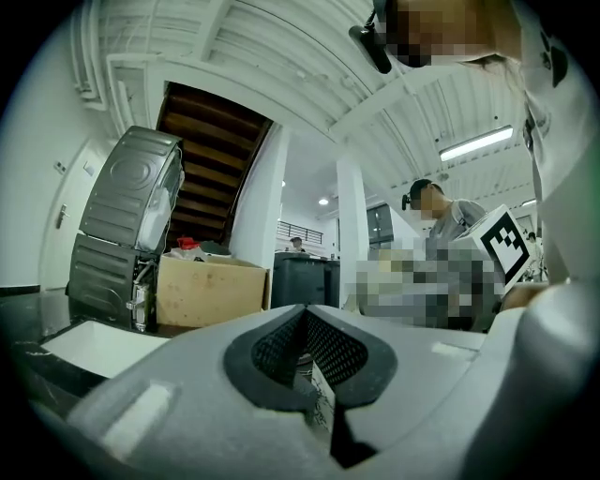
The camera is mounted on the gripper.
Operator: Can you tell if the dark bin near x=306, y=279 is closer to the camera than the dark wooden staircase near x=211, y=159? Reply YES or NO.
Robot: YES.
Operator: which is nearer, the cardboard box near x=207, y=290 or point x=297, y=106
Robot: cardboard box near x=207, y=290
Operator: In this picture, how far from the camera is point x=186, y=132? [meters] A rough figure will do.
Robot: 1.11
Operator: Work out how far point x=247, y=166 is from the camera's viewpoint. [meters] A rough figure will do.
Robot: 1.61
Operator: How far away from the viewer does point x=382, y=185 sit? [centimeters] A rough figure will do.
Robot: 225
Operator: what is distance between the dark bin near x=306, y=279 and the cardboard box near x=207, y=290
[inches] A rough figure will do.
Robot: 33
